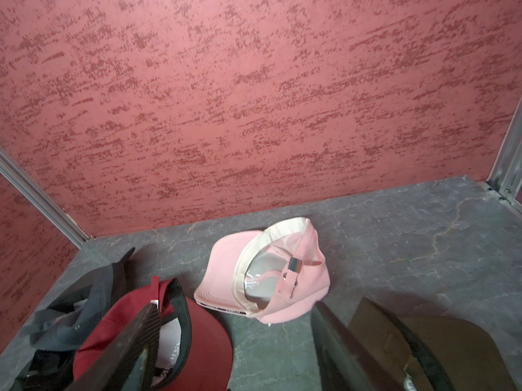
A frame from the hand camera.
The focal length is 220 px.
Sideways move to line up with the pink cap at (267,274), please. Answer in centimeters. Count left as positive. -6.5
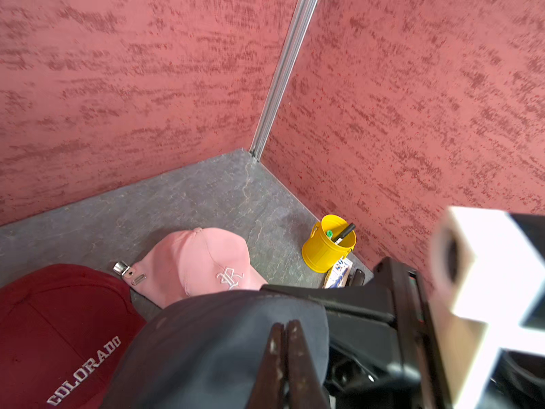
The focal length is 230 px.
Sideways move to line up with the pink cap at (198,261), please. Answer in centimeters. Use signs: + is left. +16.1
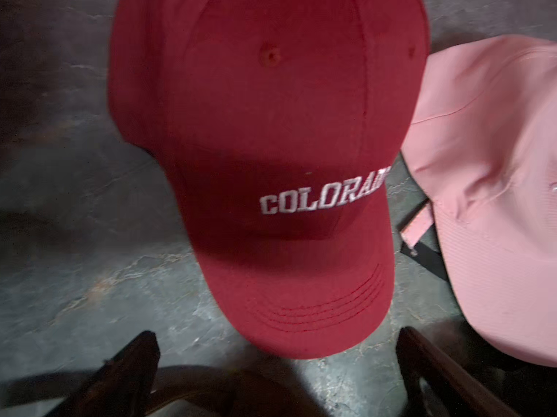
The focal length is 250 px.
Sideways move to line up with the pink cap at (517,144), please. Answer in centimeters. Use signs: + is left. -16.3
